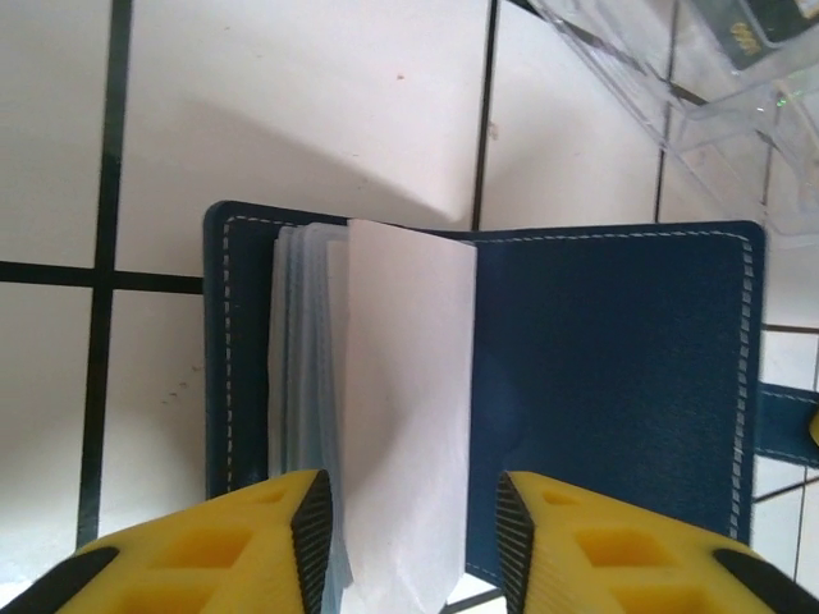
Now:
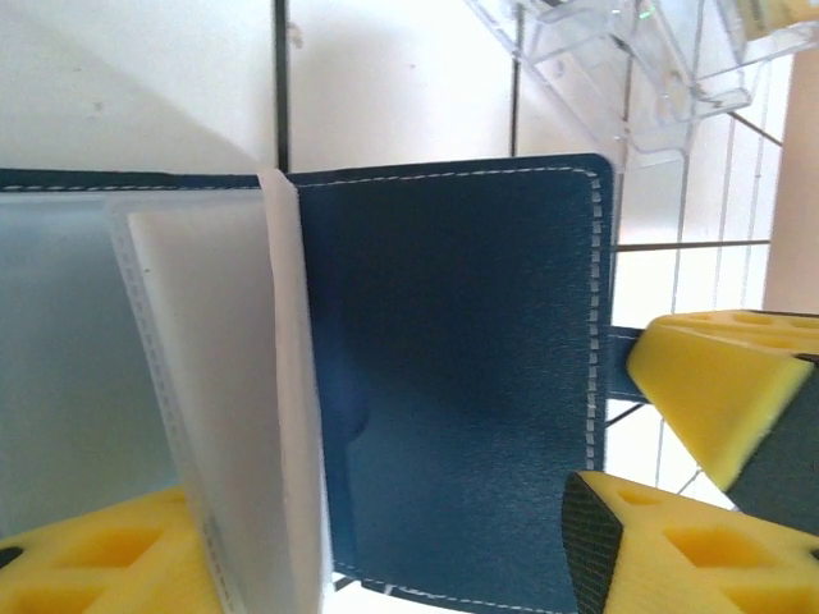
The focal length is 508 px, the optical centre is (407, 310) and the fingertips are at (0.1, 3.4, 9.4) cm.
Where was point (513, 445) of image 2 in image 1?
[657, 478]
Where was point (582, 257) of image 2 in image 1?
[732, 311]
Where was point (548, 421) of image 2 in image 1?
[693, 459]
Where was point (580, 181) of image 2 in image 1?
[732, 244]
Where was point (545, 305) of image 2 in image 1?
[693, 351]
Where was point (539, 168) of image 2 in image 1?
[693, 232]
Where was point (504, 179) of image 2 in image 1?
[660, 241]
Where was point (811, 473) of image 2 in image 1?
out of view
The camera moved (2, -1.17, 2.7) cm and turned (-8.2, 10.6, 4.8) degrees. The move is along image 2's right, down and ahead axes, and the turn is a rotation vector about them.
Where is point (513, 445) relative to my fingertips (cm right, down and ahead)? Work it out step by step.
Same point in image 1: (657, 478)
Lens distortion: small
With the camera's turn undone = (657, 478) rotated by (8.2, -10.6, -4.8) degrees = (552, 376)
Disparity in y = 376 − 445 = -69 px
Pixels from centre = 376 − 310 = 66 px
Depth = (focal length × move down − pixels from centre × move ahead) / disparity = (508 × (-1.17) − 66 × 2.7) / (-69) = (-594.36 − 178.2) / (-69) = -772.56 / (-69) = 11.2 cm
Right of the camera = (x − centre x) × depth / focal length = (513 − 407) × 11.2 / 508 = 2.3 cm
Down from the camera = (y − centre y) × depth / focal length = (445 − 310) × 11.2 / 508 = 3.0 cm
Offset = (right, down, depth) − fingertips = (2.3, 3.0, 11.2) − (0.1, 3.4, 9.4) = (2.2, -0.4, 1.8) cm
Between the fingers? no
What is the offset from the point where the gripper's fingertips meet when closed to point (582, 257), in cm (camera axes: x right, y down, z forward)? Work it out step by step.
Same point in image 1: (732, 311)
Lens distortion: small
With the camera's turn undone = (732, 311) rotated by (8.2, -10.6, -4.8) degrees = (612, 220)
Disparity in y = 220 − 257 = -37 px
Pixels from centre = 220 − 310 = -90 px
Depth = (focal length × move down − pixels from centre × move ahead) / disparity = (508 × (-1.17) − (-90) × 2.7) / (-37) = (-594.36 − (-243)) / (-37) = -351.36 / (-37) = 9.5 cm
Right of the camera = (x − centre x) × depth / focal length = (582 − 407) × 9.5 / 508 = 3.3 cm
Down from the camera = (y − centre y) × depth / focal length = (257 − 310) × 9.5 / 508 = -1.0 cm
Offset = (right, down, depth) − fingertips = (3.3, -1.0, 9.5) − (0.1, 3.4, 9.4) = (3.2, -4.4, 0.1) cm
Between the fingers? no
